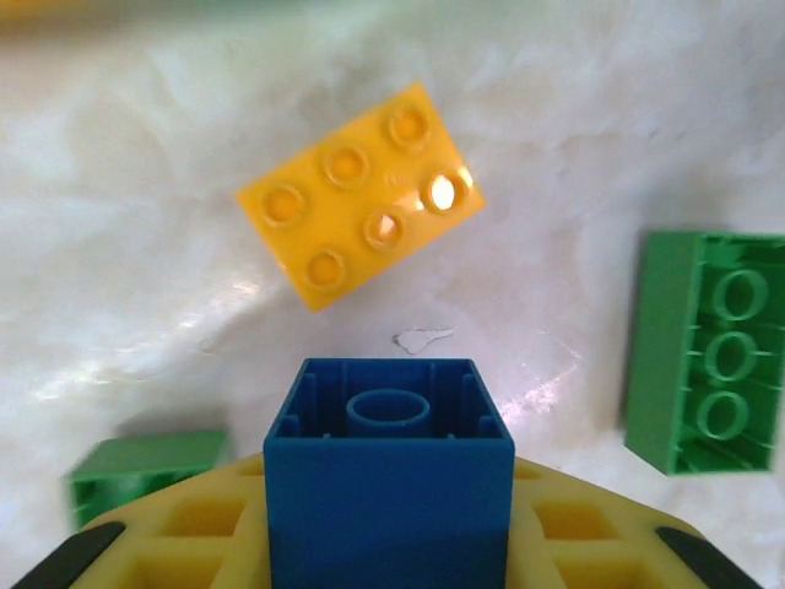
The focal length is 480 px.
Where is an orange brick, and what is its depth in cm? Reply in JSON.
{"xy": [359, 198], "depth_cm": 10.7}
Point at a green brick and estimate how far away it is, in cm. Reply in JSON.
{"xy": [145, 470], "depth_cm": 10.5}
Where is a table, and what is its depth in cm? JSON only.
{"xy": [147, 282], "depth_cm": 12.1}
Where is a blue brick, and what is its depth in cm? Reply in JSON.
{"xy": [389, 454], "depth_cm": 5.1}
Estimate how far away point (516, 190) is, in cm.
13.2
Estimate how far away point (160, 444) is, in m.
0.120
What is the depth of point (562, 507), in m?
0.067
